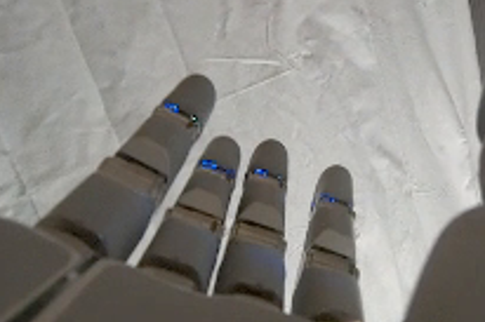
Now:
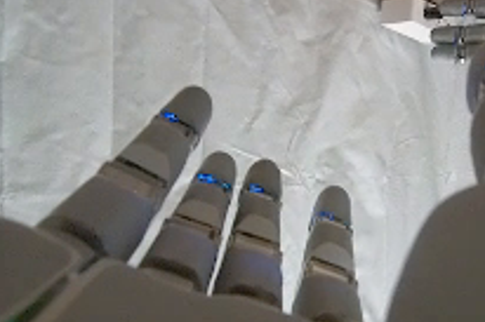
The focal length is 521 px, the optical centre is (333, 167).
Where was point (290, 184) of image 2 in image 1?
[281, 71]
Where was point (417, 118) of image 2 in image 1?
out of view
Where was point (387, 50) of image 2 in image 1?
out of view
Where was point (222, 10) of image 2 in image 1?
out of view
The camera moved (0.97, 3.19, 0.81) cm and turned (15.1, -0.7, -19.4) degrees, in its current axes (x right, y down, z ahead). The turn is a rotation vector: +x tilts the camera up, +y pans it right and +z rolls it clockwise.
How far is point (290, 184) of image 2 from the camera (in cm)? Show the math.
Match in image 1: (281, 71)
Lens distortion: small, but non-square pixels can throw off triangulation
Depth ≈ 79.6 cm
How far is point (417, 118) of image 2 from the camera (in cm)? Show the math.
Match in image 1: out of view, so can't triangulate
Depth ≈ 103.7 cm
